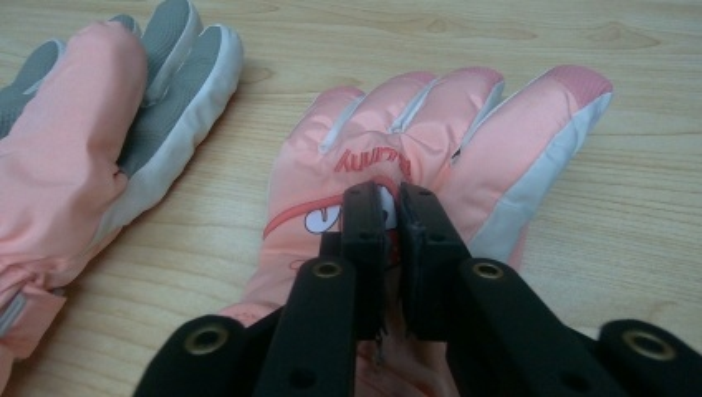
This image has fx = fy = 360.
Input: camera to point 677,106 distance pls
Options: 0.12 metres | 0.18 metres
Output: 0.18 metres
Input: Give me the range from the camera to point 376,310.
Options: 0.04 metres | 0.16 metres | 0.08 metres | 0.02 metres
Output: 0.08 metres
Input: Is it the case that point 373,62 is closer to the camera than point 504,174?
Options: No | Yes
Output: No
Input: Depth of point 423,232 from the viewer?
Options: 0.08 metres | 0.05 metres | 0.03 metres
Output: 0.08 metres
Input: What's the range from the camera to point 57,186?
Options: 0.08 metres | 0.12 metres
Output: 0.12 metres
